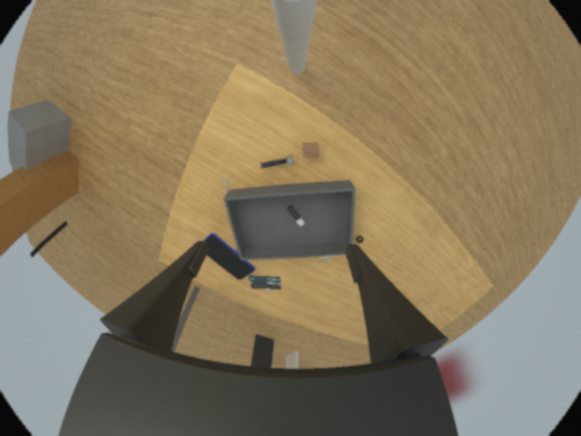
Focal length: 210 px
What's the z-distance of the tray at pixel <278, 227> from the camera? (Unit: centimetres) -> 45.5 cm
Depth-wise, the card at pixel <264, 282> or the plug at pixel <295, 215>: which comes first? -> the plug
What distance separates the bolt at pixel <278, 161> from the phone at pixel <228, 258>? (Unit: centimetres) -> 27.4 cm
From where the camera is, is the phone at pixel <228, 258> the more distant one compared to the block at pixel <310, 149>? Answer yes or no. -> yes
